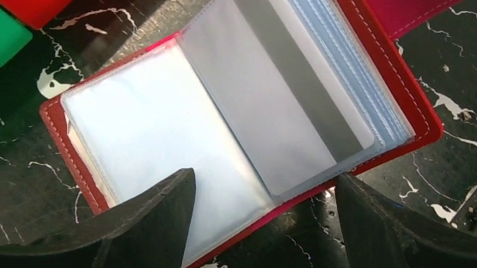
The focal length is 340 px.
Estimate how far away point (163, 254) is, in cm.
10.5
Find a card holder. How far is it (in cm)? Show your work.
Location: (284, 92)
Endpoints: (89, 202), (376, 24)
Size in pixels = √((376 − 89)² + (202 − 24)²) = 338 px
True size ≈ 14.3 cm
Depth = focal length × true size ÷ size in pixels = 340 × 14.3 ÷ 338 = 14.4 cm
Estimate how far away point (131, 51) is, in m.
0.168
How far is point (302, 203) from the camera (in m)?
0.168
